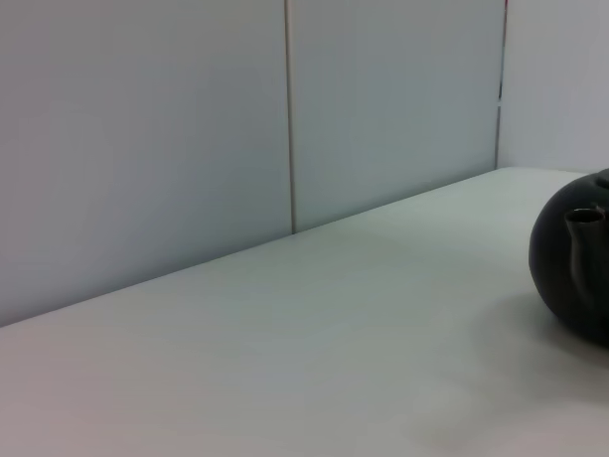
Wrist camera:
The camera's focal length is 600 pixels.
What depth does the camera see the surface at (370, 285) at? No need to be exact. Answer in a sentence.
In camera coordinates, the surface at (370, 285) has a depth of 44 centimetres.

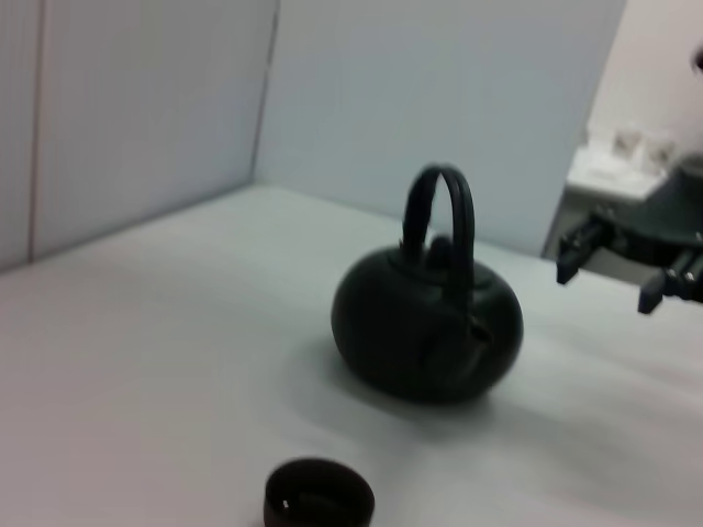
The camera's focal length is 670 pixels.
What depth does the camera see the surface at (670, 429) at? No need to be exact. Answer in a sentence.
In camera coordinates, the surface at (670, 429) has a depth of 49 centimetres.

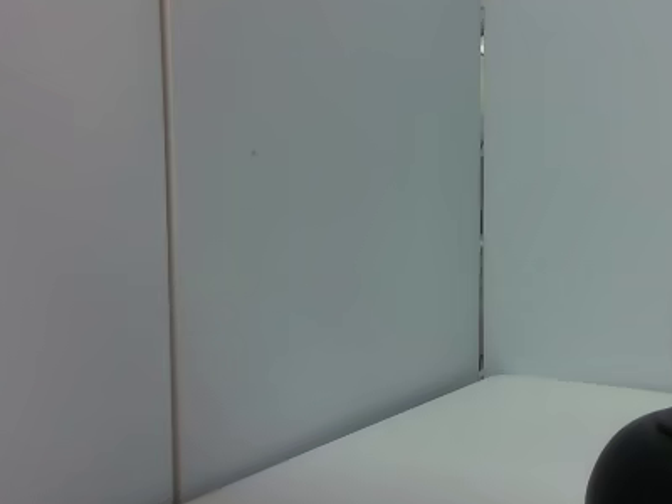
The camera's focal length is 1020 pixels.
What depth does the camera see the surface at (385, 400) at? No need to be exact. Answer in a sentence.
In camera coordinates, the surface at (385, 400) has a depth of 83 centimetres.

